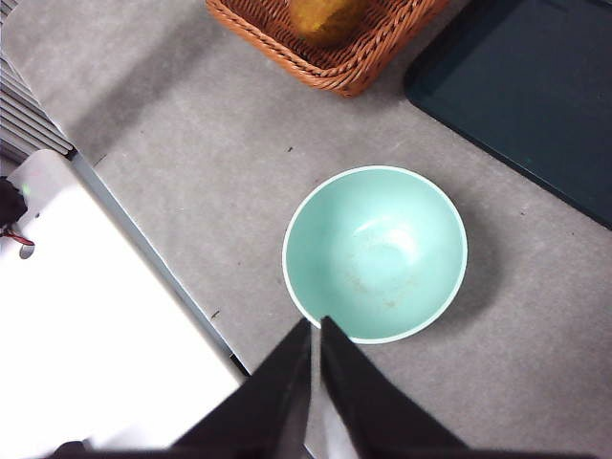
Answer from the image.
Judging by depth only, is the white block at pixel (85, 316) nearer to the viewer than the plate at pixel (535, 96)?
no
